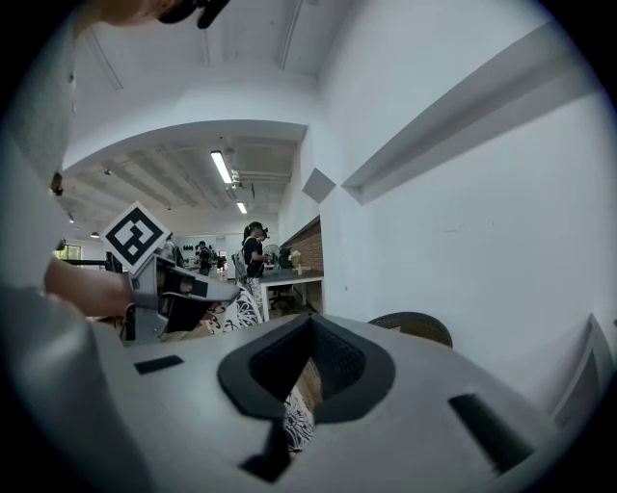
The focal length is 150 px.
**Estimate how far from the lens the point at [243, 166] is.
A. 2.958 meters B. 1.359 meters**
A

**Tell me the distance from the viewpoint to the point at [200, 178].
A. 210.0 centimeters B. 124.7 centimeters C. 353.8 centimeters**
C

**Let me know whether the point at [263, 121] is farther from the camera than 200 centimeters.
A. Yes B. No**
B

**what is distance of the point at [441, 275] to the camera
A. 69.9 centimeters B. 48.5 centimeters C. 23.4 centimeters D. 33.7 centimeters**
B

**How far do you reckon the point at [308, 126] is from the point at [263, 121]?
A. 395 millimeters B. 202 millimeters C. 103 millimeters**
A

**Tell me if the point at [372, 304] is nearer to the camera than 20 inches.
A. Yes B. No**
B

